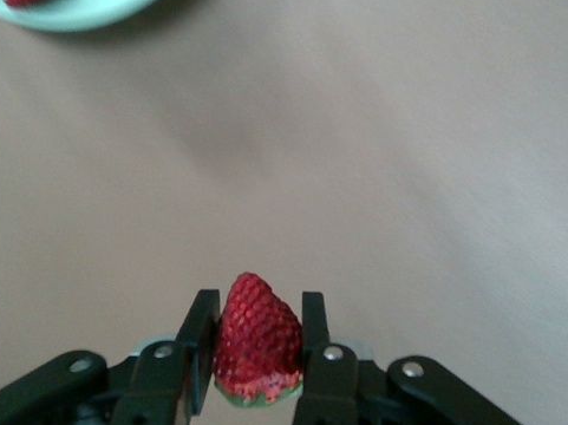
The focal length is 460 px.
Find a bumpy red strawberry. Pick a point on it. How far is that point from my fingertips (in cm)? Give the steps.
Where the fingertips would meet: at (259, 335), depth ~ 16.4 cm
Bumpy red strawberry: at (259, 339), depth ~ 13.3 cm
Ahead = object depth - fingertip depth = 13.3 - 16.4 = -3.1 cm
Right of the fingertips ~ 0.2 cm
Down from the fingertips ~ -1.1 cm
Distance = sqrt(ahead**2 + right**2 + down**2) = sqrt((-3.1)**2 + 0.2**2 + (-1.1)**2) = 3.3 cm
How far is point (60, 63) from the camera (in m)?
0.268
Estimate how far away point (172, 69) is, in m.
0.257
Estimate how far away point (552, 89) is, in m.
0.226
